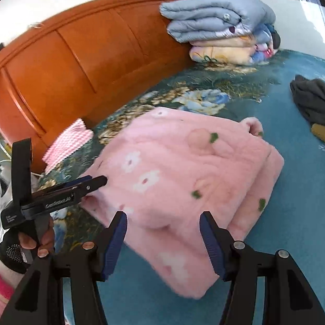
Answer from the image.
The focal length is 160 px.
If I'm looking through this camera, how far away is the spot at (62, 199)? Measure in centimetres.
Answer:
The camera is 15.4 centimetres from the spot at (62, 199).
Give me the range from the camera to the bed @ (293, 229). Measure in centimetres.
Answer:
The depth is 13.5 centimetres.
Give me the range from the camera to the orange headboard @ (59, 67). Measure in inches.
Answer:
Approximately 17.4 inches.
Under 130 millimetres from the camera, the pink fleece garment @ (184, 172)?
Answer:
no
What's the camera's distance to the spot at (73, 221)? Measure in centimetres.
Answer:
Looks like 26.6 centimetres.
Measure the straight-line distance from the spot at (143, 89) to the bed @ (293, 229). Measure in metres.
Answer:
They're about 0.761 metres apart.
